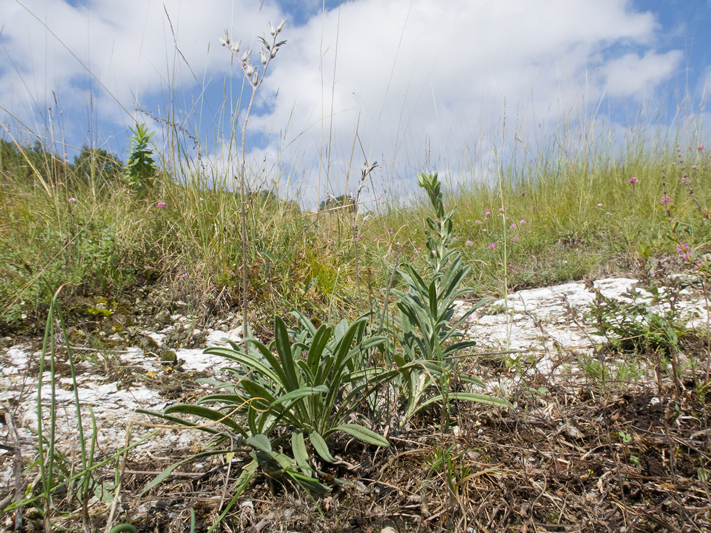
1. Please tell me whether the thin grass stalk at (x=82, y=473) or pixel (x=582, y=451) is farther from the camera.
pixel (x=582, y=451)
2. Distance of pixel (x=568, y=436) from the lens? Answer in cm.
roughly 49.2 centimetres
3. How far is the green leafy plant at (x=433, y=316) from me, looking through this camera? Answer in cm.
roughly 51.9 centimetres
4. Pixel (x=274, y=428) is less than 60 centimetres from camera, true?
yep
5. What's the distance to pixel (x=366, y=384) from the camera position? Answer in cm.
roughly 47.7 centimetres
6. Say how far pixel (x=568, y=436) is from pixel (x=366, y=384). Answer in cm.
roughly 22.4 centimetres
